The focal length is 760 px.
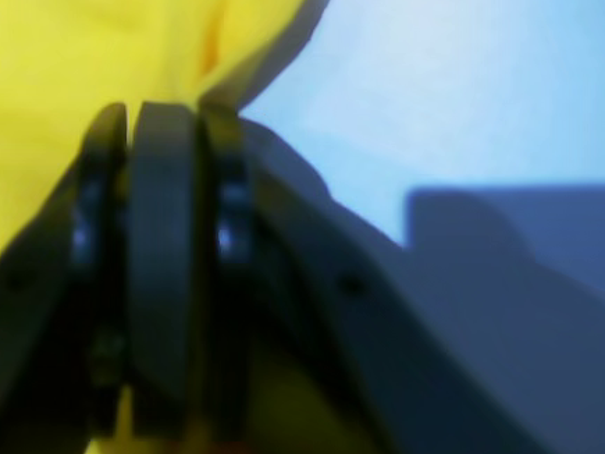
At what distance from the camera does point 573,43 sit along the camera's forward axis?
117mm

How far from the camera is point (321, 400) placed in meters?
0.08

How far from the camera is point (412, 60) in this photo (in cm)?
12.2

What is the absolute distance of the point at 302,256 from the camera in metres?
0.09

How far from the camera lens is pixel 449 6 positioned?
0.395 ft

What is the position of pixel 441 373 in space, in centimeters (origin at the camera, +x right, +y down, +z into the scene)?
(1.3, 1.4, 7.4)

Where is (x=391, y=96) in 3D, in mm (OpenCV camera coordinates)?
(13, -20, 123)

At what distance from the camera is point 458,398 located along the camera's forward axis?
0.235 ft

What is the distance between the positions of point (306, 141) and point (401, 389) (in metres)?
0.06

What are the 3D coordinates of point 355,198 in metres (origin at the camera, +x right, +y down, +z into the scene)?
(0.008, -0.005, 0.126)

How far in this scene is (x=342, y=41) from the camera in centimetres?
12.3

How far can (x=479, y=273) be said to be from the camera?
0.403 ft

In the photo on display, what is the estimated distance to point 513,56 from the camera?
0.390 ft
